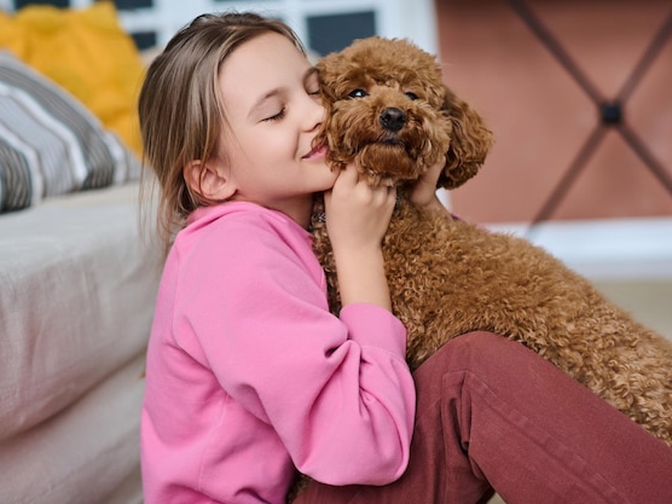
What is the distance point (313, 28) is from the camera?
3.12 meters

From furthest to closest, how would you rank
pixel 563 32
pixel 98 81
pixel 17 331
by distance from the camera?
1. pixel 563 32
2. pixel 98 81
3. pixel 17 331

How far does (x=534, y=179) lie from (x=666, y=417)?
223 cm

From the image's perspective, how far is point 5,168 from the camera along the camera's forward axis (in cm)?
160

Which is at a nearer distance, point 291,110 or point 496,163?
point 291,110

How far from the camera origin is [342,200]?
976 mm

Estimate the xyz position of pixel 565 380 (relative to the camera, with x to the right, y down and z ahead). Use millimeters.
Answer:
(252, 141, 885)

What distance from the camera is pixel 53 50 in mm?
2335

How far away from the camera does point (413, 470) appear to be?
0.89 m

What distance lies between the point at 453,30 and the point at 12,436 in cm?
232

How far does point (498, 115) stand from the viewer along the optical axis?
3.01 metres

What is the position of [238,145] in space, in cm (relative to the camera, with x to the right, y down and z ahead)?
(-12, -13, 100)

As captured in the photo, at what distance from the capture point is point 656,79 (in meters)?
2.88

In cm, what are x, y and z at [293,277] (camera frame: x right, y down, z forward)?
(-5, 3, 89)

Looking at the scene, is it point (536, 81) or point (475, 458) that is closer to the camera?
point (475, 458)

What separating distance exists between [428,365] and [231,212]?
0.30 m

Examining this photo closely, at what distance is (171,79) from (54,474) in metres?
0.58

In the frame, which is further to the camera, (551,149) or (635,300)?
(551,149)

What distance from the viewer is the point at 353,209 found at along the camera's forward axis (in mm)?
968

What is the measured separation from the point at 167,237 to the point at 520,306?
52cm

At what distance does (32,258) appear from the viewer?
3.80 feet

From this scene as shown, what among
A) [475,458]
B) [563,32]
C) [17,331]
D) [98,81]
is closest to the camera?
[475,458]

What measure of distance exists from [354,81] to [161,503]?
55 centimetres
